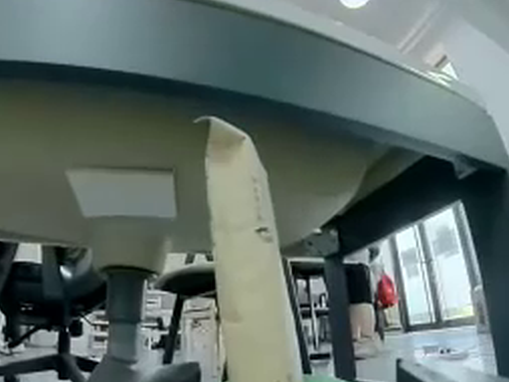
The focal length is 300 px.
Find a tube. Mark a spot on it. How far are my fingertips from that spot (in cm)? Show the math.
Where the fingertips would meet: pixel (320, 359), depth ≈ 11.0 cm
Tube: pixel (260, 288), depth ≈ 11.4 cm
Ahead = object depth − fingertip depth = 11.4 − 11.0 = 0.4 cm
Right of the fingertips ≈ -2.3 cm
Down from the fingertips ≈ -2.7 cm
Distance = √(ahead² + right² + down²) = √(0.4² + (-2.3)² + (-2.7)²) = 3.6 cm
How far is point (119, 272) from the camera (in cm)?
25.7
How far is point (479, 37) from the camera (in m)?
3.605
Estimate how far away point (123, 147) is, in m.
0.192
